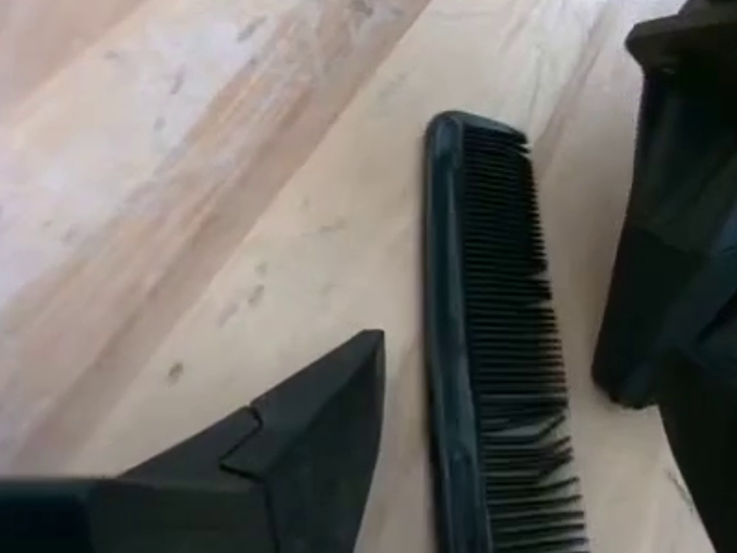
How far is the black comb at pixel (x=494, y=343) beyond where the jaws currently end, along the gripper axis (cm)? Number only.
0.8
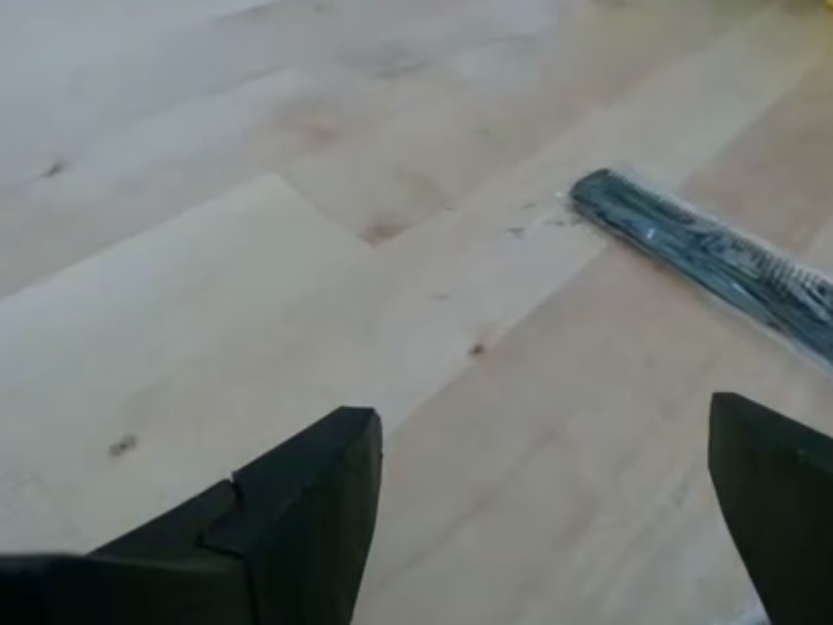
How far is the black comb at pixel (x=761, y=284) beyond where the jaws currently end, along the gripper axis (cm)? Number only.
9.3
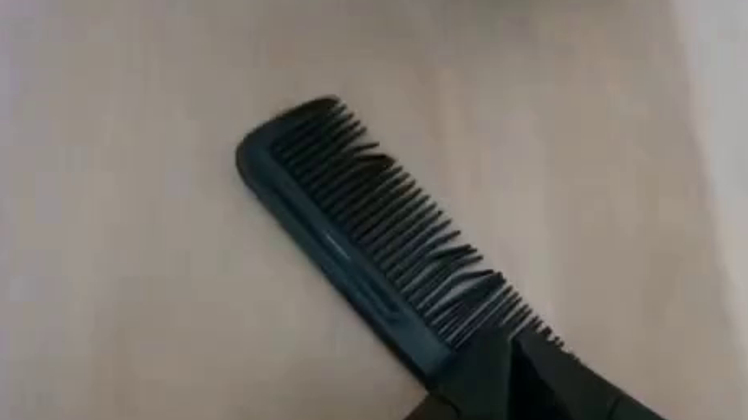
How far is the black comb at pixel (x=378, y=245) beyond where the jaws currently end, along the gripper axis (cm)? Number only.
1.4
